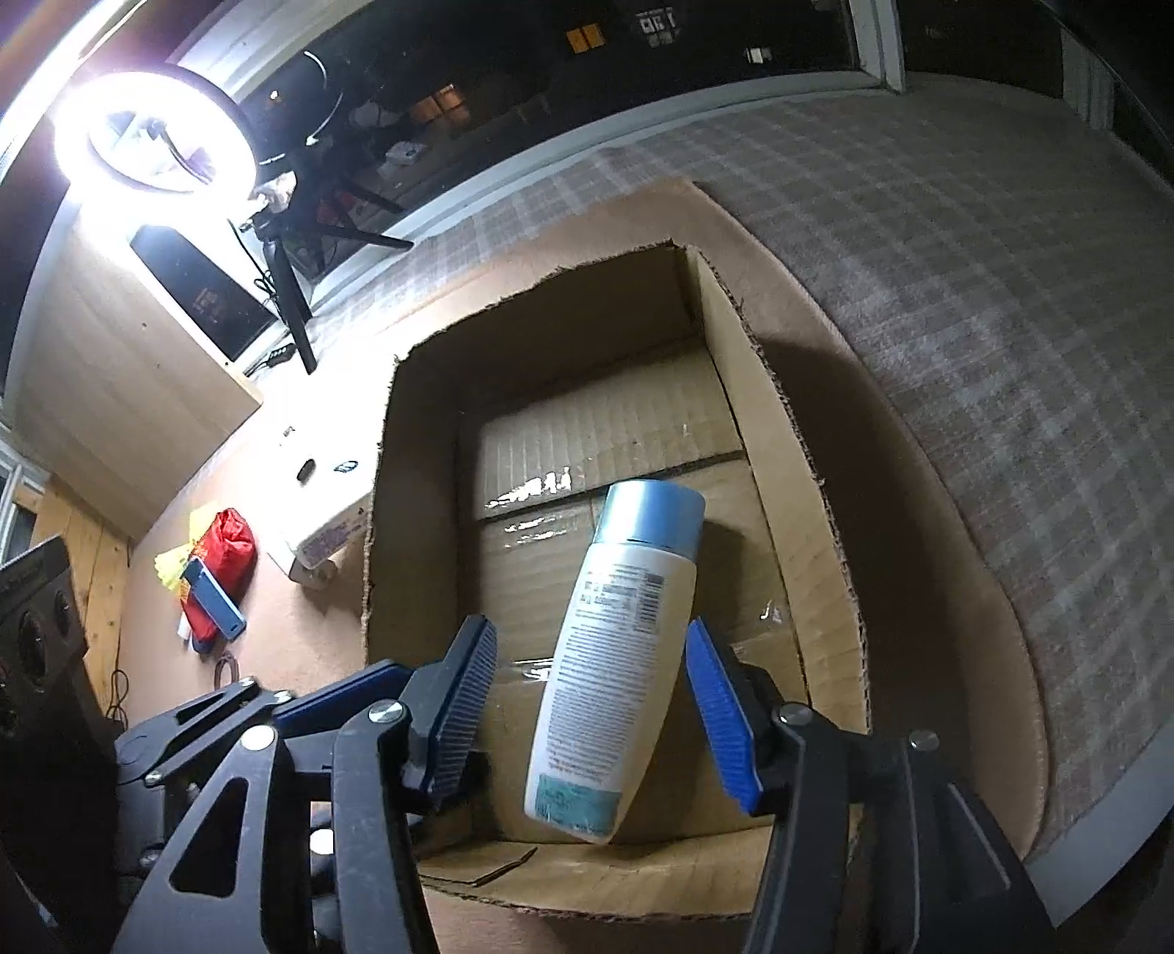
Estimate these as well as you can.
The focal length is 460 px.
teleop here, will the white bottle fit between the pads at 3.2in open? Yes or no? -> yes
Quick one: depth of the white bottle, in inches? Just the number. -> 6.1
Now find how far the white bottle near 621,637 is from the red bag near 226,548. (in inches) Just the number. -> 14.2
